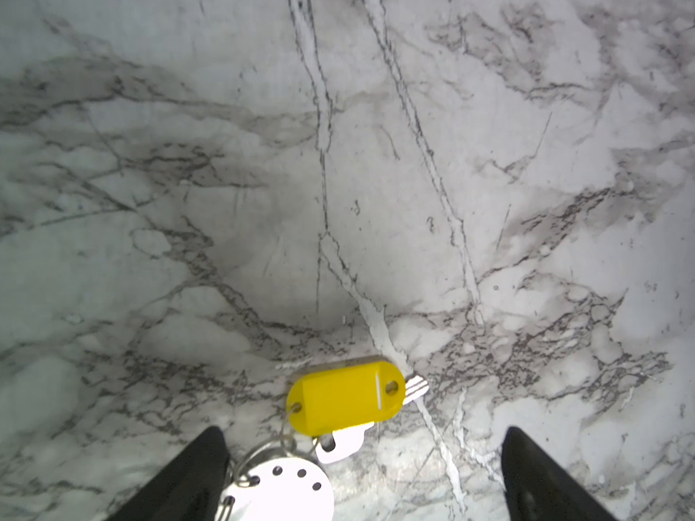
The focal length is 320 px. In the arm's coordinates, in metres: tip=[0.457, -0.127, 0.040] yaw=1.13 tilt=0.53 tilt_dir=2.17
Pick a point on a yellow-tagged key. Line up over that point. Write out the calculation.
Yellow-tagged key: at (345, 398)
Going straight down, the gripper lands at: (335, 404)
Gap right in the picture ≈ 0.005 m
Gap up in the picture ≈ 0.002 m
Picture right, in the arm's axes = (cos(yaw), sin(yaw)) = (cos(1.13), sin(1.13)) = (0.427, 0.904)
Picture up, in the arm's axes = (-sin(yaw), cos(yaw)) = (-0.904, 0.427)
Move = gap right · picture right + gap up · picture up = 0.005 · (0.427, 0.904) + 0.002 · (-0.904, 0.427) = (0.000, 0.005) m
Target = tip + move = (0.457, -0.127) + (0.000, 0.005) = (0.457, -0.122) m
Length of the move = √(0.000² + 0.005²) = 0.005 m
Lined up already (within 0.02 m)? 0.005 < 0.02, so yes
